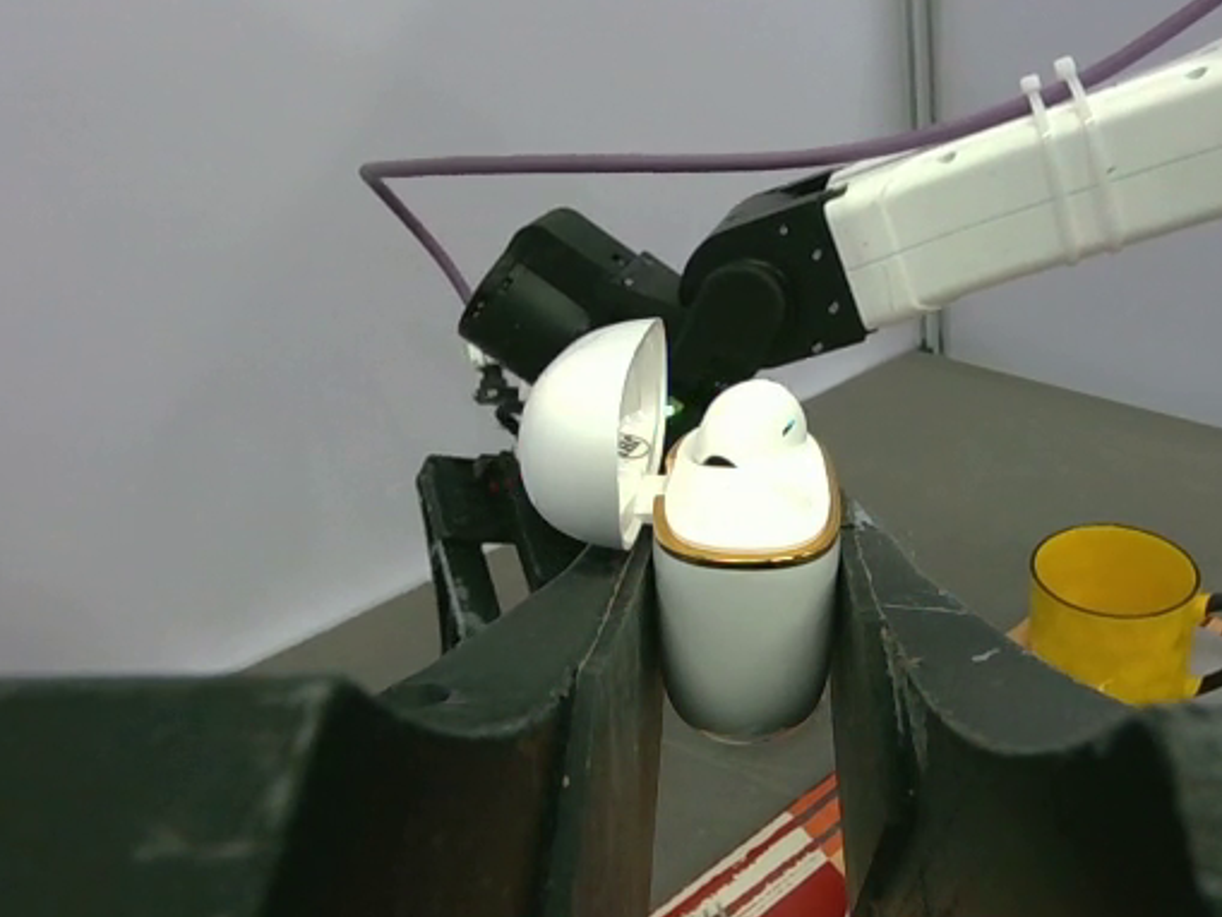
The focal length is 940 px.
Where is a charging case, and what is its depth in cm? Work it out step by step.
Location: (743, 502)
Opposite edges: (585, 337), (825, 682)
Size in the image = sqrt((825 - 585)^2 + (682 - 337)^2) = 420 px
Physical size ≈ 5.3 cm
Depth = focal length * physical size / size in the image = 940 * 5.3 / 420 = 11.9 cm
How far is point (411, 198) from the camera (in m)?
0.708
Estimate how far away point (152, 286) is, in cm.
61.1
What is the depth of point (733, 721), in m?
0.113
